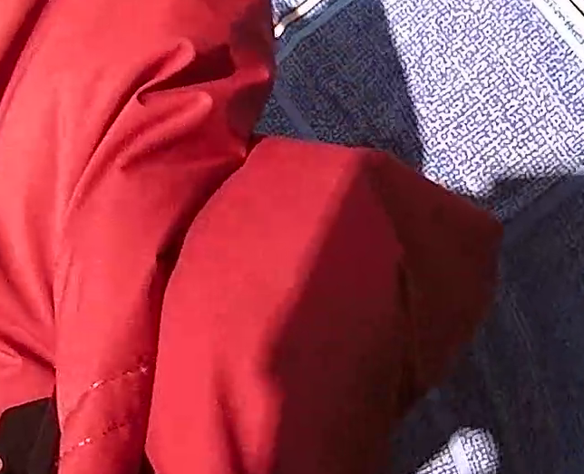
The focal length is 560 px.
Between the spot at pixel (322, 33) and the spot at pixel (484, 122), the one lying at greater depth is the spot at pixel (322, 33).
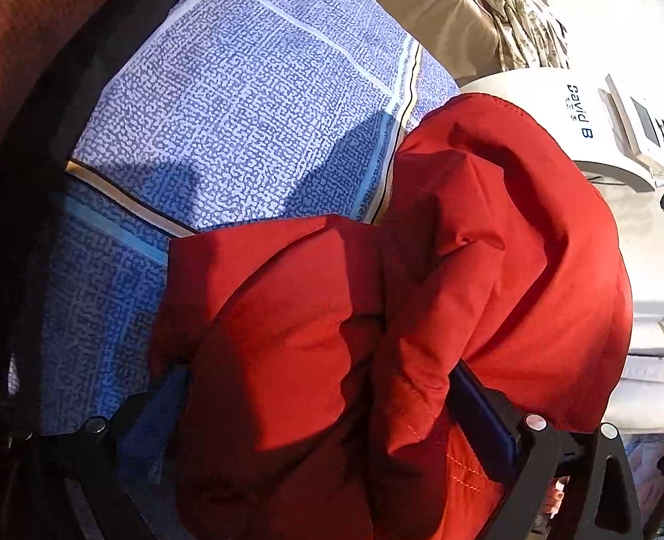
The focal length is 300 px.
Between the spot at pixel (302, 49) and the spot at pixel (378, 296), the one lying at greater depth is the spot at pixel (302, 49).
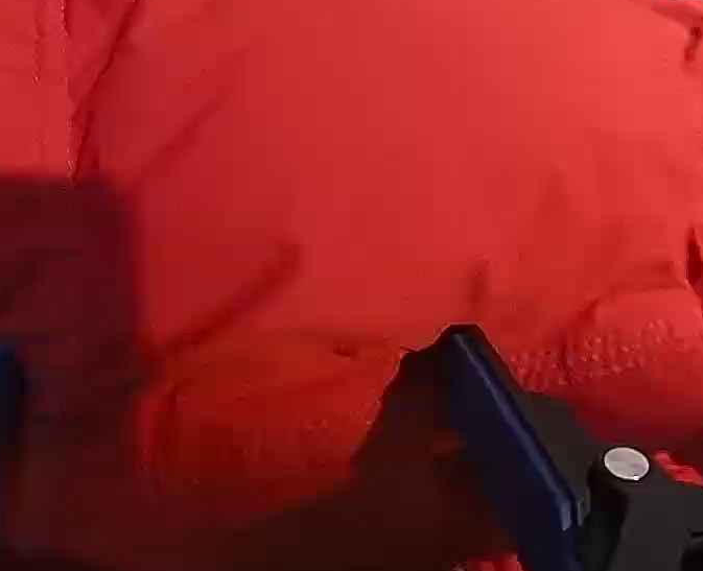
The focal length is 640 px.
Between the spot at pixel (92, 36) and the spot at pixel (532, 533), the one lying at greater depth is the spot at pixel (92, 36).
